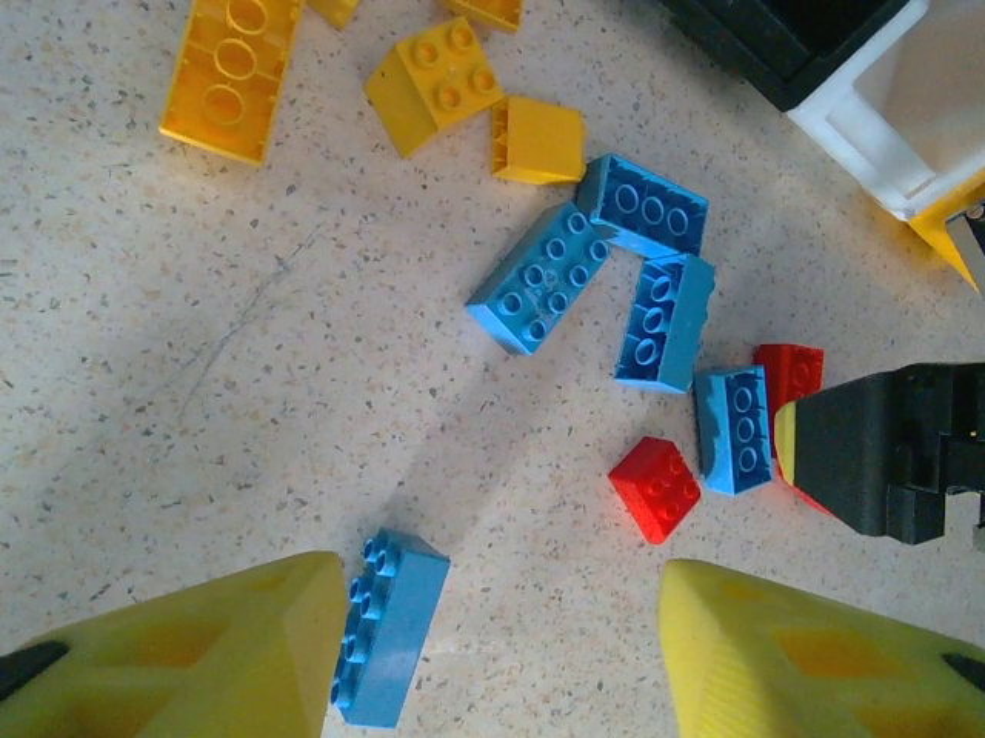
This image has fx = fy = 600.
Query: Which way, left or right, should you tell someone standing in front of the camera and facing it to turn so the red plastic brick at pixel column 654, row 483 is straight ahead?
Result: left
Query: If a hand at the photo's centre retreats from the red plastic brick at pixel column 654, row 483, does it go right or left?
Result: left
